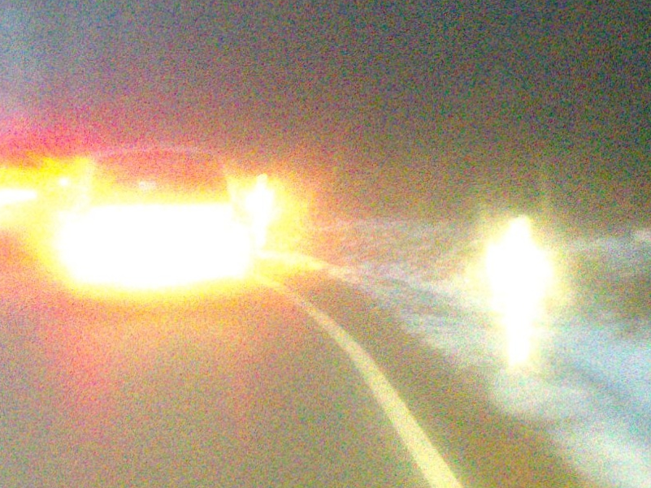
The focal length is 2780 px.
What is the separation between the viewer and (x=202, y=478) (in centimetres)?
1229

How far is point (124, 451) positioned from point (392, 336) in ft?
20.9

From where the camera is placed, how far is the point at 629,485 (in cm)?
1159

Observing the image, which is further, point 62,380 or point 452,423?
point 62,380

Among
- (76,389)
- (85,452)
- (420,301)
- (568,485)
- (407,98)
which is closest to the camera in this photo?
(568,485)

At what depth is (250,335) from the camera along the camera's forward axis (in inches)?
875

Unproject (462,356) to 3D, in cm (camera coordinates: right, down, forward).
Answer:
(89, 72, 1822)

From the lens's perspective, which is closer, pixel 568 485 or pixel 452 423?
pixel 568 485

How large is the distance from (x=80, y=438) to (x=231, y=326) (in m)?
8.37

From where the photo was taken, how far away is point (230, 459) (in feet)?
42.7

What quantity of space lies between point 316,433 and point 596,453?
1.80 metres

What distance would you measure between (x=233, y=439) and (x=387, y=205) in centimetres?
2890

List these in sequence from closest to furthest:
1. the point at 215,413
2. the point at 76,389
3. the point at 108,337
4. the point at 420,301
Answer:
the point at 215,413
the point at 76,389
the point at 108,337
the point at 420,301

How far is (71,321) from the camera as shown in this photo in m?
22.7

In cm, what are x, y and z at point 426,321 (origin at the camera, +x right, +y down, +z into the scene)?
(77, 58, 2133)

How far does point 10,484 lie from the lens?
41.2 feet

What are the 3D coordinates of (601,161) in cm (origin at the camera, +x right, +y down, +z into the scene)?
(372, -111, 3785)

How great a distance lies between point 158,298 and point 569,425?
867 cm

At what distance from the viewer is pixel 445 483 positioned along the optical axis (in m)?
12.2

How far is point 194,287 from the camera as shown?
22355 millimetres

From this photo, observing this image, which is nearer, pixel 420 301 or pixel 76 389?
pixel 76 389

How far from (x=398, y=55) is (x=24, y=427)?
29.6m

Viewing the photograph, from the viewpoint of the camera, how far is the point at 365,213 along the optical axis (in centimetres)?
4305
